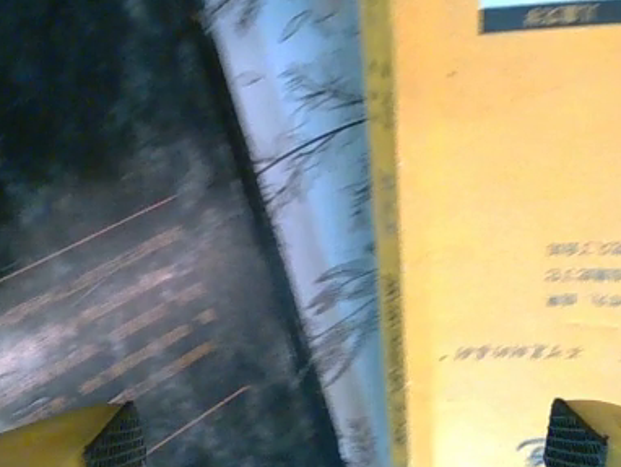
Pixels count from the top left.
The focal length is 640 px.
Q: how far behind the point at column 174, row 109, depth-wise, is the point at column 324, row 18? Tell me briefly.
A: The point at column 324, row 18 sits 30 millimeters further back.
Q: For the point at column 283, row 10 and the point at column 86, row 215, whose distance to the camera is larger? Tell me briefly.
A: the point at column 283, row 10
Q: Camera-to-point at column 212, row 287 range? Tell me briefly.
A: Around 145 millimeters.
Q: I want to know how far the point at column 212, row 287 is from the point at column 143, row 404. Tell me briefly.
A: I get 30 millimeters.
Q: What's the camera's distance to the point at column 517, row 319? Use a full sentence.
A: The camera is 159 millimeters from the point at column 517, row 319.
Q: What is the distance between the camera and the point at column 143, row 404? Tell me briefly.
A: Maybe 143 millimeters.
